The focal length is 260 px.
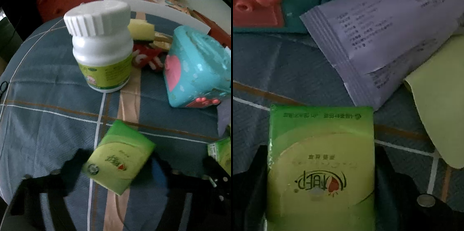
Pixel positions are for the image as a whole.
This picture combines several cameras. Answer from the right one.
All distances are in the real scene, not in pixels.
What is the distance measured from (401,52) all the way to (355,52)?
0.02m

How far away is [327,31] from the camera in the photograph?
121 mm

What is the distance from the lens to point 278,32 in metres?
0.14

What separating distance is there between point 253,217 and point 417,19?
0.11 m

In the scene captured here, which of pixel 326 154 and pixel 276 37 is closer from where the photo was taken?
pixel 326 154

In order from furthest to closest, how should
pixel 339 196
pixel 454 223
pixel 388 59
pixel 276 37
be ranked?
1. pixel 276 37
2. pixel 388 59
3. pixel 339 196
4. pixel 454 223

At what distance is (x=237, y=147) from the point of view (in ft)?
0.43

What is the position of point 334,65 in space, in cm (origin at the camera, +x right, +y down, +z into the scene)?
(-0.7, -2.6, 13.1)

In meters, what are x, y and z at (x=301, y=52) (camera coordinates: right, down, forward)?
(-0.028, -0.037, 0.147)

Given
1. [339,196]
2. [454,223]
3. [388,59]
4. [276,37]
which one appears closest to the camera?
[454,223]

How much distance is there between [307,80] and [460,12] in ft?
0.32

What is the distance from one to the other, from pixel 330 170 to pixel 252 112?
0.210ft

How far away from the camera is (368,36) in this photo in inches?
4.74

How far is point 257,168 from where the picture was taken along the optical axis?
0.318ft

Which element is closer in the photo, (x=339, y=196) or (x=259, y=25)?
(x=339, y=196)

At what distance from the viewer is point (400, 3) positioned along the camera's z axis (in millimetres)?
116

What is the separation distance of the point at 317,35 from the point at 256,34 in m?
0.05

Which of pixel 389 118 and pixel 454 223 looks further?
pixel 389 118

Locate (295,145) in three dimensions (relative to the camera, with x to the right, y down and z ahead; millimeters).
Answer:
(-21, 13, 102)

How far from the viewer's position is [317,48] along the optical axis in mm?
148

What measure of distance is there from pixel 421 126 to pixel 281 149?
81 millimetres

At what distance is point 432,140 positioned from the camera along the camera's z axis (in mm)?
131

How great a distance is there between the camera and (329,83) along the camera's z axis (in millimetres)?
144
